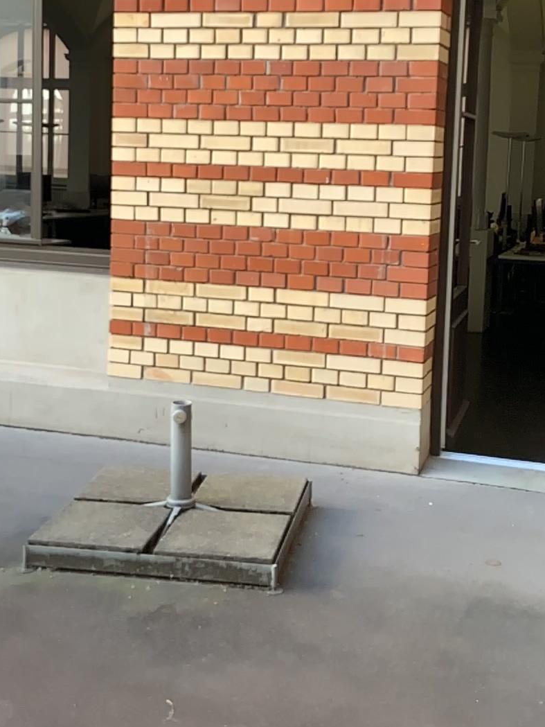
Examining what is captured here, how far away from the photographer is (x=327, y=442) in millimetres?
4976

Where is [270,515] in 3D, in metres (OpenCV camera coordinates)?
(-0.01, 0.55, 4.11)

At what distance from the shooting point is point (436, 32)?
464 centimetres

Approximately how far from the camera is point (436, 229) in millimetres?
4808

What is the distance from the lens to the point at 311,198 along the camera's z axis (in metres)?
4.92

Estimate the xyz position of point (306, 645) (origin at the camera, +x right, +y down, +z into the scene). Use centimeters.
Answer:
(10, 81, 328)

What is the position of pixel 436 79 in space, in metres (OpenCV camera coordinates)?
(0.71, -1.23, 4.68)

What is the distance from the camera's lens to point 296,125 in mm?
4884

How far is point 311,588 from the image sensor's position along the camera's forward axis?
3.68 m

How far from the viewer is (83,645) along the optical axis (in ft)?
10.6

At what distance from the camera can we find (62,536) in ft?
12.8

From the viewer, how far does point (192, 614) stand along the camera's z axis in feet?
11.4
